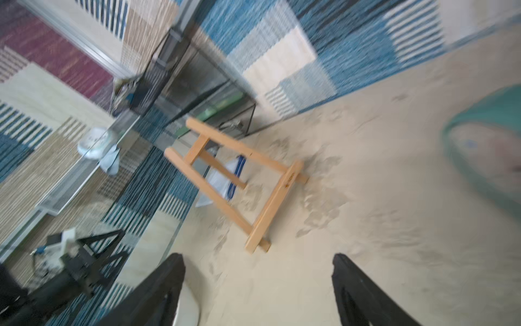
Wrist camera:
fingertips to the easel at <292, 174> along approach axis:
25.9 centimetres.
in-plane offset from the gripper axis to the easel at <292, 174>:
6.8 centimetres right, 10.0 centimetres down.
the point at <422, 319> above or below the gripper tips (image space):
Below.
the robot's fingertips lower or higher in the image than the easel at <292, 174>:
Lower.
